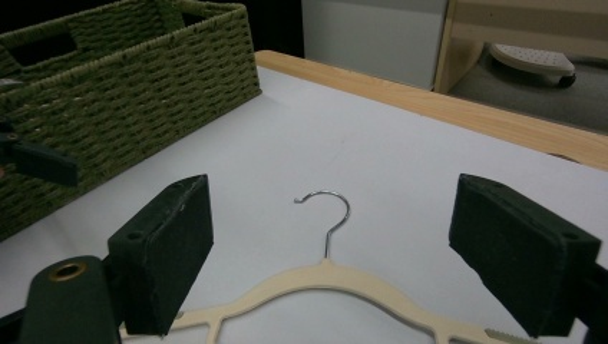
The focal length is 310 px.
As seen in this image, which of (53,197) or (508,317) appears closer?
(508,317)

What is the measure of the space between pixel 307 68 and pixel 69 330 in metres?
0.561

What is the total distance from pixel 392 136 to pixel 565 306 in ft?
0.981

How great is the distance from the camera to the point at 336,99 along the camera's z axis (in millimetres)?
431

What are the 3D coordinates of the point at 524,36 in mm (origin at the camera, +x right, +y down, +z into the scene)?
(811, -497, 1136)

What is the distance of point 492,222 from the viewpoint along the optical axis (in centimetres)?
8.1

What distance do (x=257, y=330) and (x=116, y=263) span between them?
17.3cm

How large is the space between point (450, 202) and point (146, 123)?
33.1 cm

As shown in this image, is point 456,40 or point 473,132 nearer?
point 473,132

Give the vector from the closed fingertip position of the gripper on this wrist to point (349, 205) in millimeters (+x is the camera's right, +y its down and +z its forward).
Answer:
(33, 24, 171)

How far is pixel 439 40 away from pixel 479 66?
0.574 m

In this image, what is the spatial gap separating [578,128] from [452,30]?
64.3 cm

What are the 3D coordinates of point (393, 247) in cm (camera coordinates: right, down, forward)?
(7.2, 6.0, 24.8)

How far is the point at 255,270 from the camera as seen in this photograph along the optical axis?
0.807ft

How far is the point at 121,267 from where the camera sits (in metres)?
0.063

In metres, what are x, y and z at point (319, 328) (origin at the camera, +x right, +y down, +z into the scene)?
(0.010, 0.105, 0.207)

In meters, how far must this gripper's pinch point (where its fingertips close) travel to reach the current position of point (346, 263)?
0.147

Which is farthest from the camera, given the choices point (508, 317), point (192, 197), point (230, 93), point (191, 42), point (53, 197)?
point (230, 93)

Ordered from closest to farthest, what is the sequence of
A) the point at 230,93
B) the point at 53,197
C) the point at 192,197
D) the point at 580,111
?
the point at 192,197, the point at 53,197, the point at 230,93, the point at 580,111

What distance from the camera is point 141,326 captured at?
0.068 m

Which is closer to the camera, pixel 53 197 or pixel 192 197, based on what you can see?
pixel 192 197

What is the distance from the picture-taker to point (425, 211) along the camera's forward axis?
27.1 centimetres

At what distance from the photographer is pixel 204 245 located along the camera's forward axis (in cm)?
9.2

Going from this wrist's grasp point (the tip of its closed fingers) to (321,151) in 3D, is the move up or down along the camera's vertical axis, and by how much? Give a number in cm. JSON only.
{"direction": "up", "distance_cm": 2.9}

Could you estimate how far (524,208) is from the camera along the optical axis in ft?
0.244

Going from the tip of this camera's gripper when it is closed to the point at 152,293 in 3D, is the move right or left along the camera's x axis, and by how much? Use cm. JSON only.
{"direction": "left", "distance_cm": 4.1}

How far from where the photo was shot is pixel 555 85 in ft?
4.907
